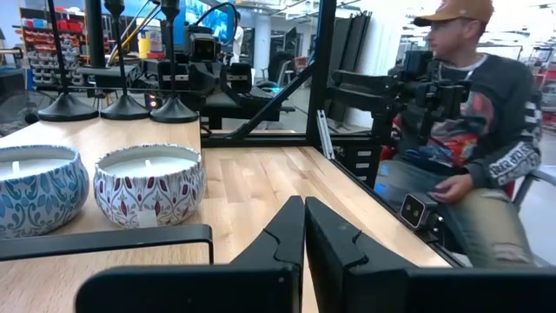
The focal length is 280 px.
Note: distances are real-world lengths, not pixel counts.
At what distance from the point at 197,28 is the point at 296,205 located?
56.6 cm

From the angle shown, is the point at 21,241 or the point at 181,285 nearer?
the point at 181,285

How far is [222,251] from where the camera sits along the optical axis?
12.78 inches

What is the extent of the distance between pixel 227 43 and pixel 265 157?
0.816 ft

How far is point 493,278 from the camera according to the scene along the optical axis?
0.036 m

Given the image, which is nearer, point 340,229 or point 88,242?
point 340,229

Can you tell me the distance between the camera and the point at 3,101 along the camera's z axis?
8.353 feet

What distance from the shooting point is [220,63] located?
56.2 cm

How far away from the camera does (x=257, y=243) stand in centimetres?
6.8

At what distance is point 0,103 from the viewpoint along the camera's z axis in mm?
2524

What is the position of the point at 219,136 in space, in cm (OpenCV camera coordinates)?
(-13.9, -5.2, 63.9)

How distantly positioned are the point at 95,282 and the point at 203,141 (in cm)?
60.0

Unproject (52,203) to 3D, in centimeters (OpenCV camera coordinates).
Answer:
(-13.7, 2.7, 16.7)

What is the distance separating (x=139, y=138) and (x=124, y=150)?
24.5 cm

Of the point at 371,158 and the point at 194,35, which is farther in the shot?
the point at 371,158

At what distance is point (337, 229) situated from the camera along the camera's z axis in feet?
0.250

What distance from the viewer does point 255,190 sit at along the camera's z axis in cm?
45.5
